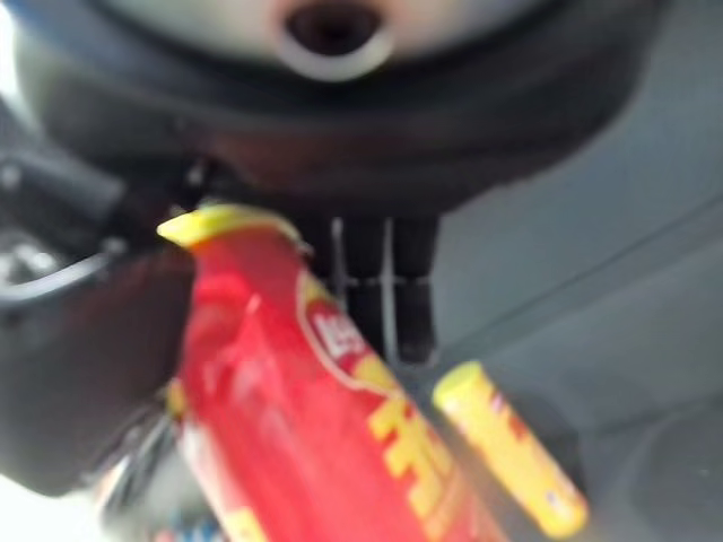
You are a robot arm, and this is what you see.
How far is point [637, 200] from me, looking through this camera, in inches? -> 15.2
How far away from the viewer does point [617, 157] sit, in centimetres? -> 38.4
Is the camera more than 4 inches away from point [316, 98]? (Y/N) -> N
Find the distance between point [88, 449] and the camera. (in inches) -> 2.4
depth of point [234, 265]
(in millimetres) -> 76
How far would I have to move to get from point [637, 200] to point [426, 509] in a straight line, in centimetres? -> 45.7
